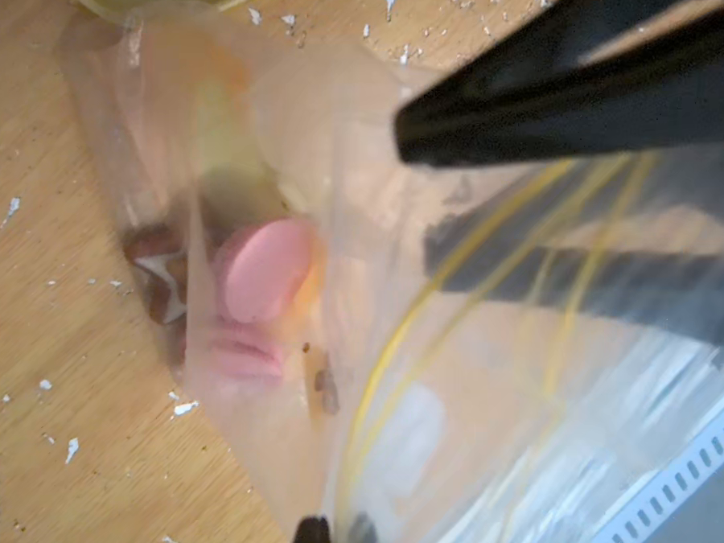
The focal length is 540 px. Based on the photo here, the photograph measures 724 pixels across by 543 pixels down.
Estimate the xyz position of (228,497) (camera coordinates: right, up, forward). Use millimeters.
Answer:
(-65, -102, 264)

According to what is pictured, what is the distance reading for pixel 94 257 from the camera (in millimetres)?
205

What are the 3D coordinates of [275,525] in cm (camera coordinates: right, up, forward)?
(-4.5, -12.0, 28.0)

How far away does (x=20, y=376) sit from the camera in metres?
0.210

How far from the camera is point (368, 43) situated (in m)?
0.216

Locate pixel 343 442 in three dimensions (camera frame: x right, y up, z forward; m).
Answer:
(-0.003, -0.024, 0.085)

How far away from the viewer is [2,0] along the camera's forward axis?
16.7 centimetres

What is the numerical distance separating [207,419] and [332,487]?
0.589ft

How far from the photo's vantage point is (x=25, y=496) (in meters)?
0.227

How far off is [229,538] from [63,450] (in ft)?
0.305

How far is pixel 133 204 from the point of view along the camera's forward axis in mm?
203

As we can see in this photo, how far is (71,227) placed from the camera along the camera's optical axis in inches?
7.80

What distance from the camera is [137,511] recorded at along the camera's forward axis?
248 mm

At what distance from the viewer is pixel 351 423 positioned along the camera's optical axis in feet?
0.292

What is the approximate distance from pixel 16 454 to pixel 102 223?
10.0 cm
